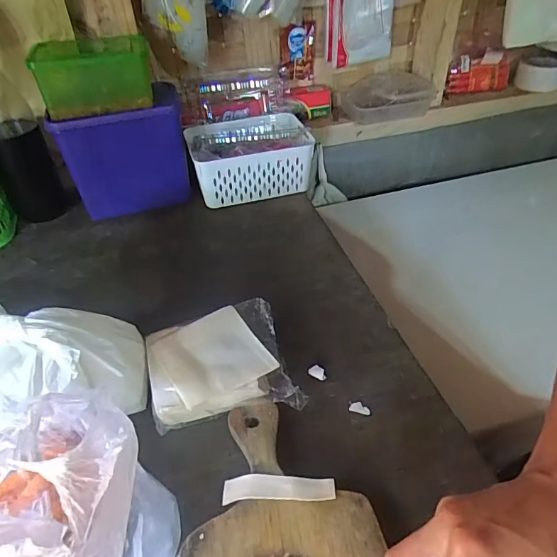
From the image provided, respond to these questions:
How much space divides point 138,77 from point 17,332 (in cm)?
39.4

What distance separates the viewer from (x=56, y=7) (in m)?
0.636

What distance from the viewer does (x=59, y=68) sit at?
58.1 centimetres

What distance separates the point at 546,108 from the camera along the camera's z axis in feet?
3.275

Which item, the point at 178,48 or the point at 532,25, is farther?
the point at 532,25

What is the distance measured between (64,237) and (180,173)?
0.699 ft

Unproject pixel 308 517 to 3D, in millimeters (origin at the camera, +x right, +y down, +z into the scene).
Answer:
(24, 195, 353)

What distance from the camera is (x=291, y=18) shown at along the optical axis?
2.383 ft

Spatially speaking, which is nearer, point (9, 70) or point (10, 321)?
point (10, 321)

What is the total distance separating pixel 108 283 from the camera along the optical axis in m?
0.610

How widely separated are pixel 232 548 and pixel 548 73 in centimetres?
109.6

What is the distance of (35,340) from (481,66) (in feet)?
3.210

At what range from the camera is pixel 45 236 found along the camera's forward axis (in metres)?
0.700

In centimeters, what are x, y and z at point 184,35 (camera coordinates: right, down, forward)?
(-15.0, -38.7, 68.8)

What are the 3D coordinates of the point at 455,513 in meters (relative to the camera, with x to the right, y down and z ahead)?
(0.115, 0.153, 0.282)

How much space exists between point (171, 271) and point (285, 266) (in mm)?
166

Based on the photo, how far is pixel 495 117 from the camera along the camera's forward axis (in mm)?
962

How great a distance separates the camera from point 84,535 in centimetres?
20.6

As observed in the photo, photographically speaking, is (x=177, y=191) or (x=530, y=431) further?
(x=177, y=191)

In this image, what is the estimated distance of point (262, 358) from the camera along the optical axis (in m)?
0.445

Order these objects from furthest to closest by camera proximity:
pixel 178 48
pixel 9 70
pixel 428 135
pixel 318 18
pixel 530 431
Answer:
pixel 428 135
pixel 318 18
pixel 178 48
pixel 9 70
pixel 530 431

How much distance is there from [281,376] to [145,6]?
652mm

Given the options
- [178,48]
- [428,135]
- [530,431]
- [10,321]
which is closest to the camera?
[10,321]
